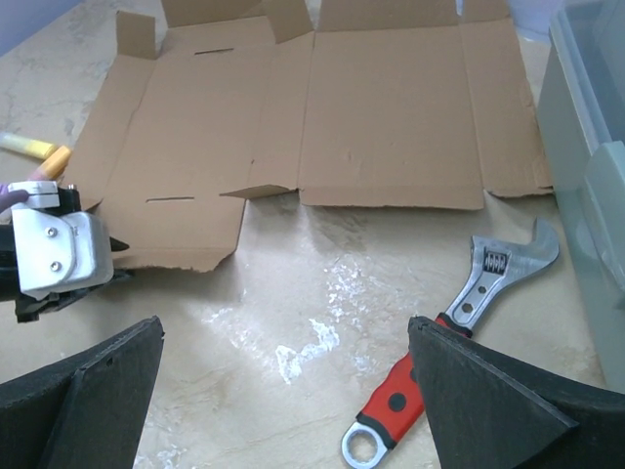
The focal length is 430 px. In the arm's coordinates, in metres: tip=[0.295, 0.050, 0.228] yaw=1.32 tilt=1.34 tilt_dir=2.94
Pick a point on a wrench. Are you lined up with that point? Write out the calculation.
Wrench: pixel (509, 263)
Spot straight below the gripper: (344, 409)
Offset right in the picture ~ 0.145 m
Offset up in the picture ~ 0.107 m
Picture right, in the arm's axes = (cos(yaw), sin(yaw)) = (cos(1.32), sin(1.32)) = (0.248, 0.969)
Picture up, in the arm's axes = (-sin(yaw), cos(yaw)) = (-0.969, 0.248)
Move = offset right * picture right + offset up * picture up = 0.145 * (0.248, 0.969) + 0.107 * (-0.969, 0.248) = (-0.068, 0.167) m
New position = tip + move = (0.295, 0.050) + (-0.068, 0.167) = (0.227, 0.217) m
Distance to move = sqrt((-0.068)**2 + 0.167**2) = 0.180 m
Lined up (within 0.02 m)? 0.180 >= 0.02, so no
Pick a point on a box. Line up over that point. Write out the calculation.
Box: pixel (367, 112)
Spot straight below the gripper: (344, 409)
Offset right in the picture ~ 0.047 m
Offset up in the picture ~ 0.318 m
Picture right, in the arm's axes = (cos(yaw), sin(yaw)) = (cos(1.32), sin(1.32)) = (0.248, 0.969)
Picture up, in the arm's axes = (-sin(yaw), cos(yaw)) = (-0.969, 0.248)
Move = offset right * picture right + offset up * picture up = 0.047 * (0.248, 0.969) + 0.318 * (-0.969, 0.248) = (-0.296, 0.124) m
New position = tip + move = (0.295, 0.050) + (-0.296, 0.124) = (-0.001, 0.174) m
Distance to move = sqrt((-0.296)**2 + 0.124**2) = 0.321 m
Lined up before the move (within 0.02 m)? 0.321 >= 0.02, so no
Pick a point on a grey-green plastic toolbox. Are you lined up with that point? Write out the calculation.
Grey-green plastic toolbox: pixel (618, 100)
Spot straight below the gripper: (344, 409)
Offset right in the picture ~ 0.199 m
Offset up in the picture ~ 0.161 m
Picture right, in the arm's axes = (cos(yaw), sin(yaw)) = (cos(1.32), sin(1.32)) = (0.248, 0.969)
Picture up, in the arm's axes = (-sin(yaw), cos(yaw)) = (-0.969, 0.248)
Move = offset right * picture right + offset up * picture up = 0.199 * (0.248, 0.969) + 0.161 * (-0.969, 0.248) = (-0.107, 0.233) m
New position = tip + move = (0.295, 0.050) + (-0.107, 0.233) = (0.188, 0.283) m
Distance to move = sqrt((-0.107)**2 + 0.233**2) = 0.256 m
Lined up (within 0.02 m)? 0.256 >= 0.02, so no
